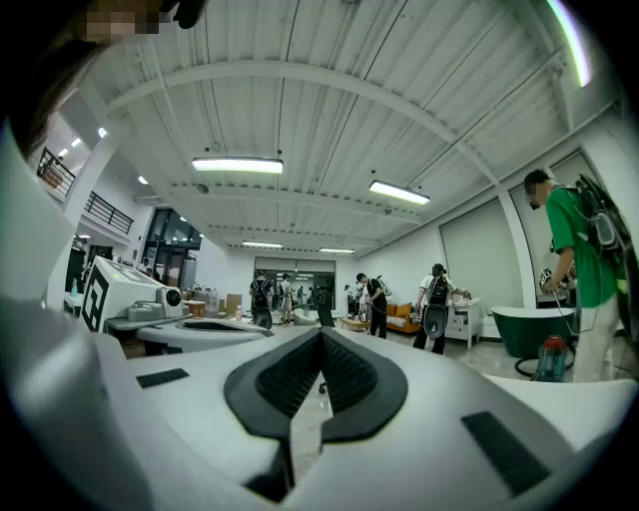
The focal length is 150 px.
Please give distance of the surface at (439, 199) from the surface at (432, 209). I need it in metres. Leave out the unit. 0.40
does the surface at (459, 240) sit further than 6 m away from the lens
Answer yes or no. no
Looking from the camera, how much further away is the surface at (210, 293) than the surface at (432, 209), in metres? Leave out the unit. 1.64
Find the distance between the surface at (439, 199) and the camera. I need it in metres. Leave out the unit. 2.66
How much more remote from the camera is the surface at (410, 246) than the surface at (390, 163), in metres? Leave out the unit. 2.05
